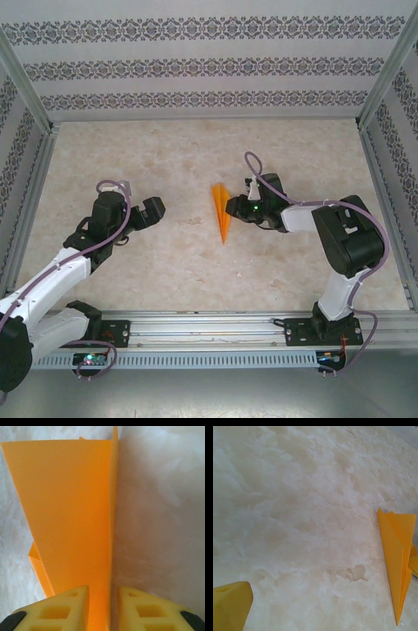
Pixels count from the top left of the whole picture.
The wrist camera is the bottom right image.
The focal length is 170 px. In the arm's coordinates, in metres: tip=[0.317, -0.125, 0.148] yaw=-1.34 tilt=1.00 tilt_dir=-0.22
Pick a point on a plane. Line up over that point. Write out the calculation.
Plane: pixel (397, 550)
Where the gripper would land: (270, 595)
Error right in the image: about 0.191 m
Error up in the image: about 0.077 m
Image right, in the arm's axes = (cos(yaw), sin(yaw)) = (cos(-1.34), sin(-1.34)) = (0.229, -0.973)
Image up, in the arm's axes = (-sin(yaw), cos(yaw)) = (0.973, 0.229)
Move = error right * image right + error up * image up = 0.191 * (0.229, -0.973) + 0.077 * (0.973, 0.229) = (0.119, -0.168) m
Target = tip + move = (0.317, -0.125) + (0.119, -0.168) = (0.436, -0.293) m
Distance to move = sqrt(0.119^2 + (-0.168)^2) = 0.206 m
Lined up already (within 0.02 m)? 0.206 >= 0.02, so no
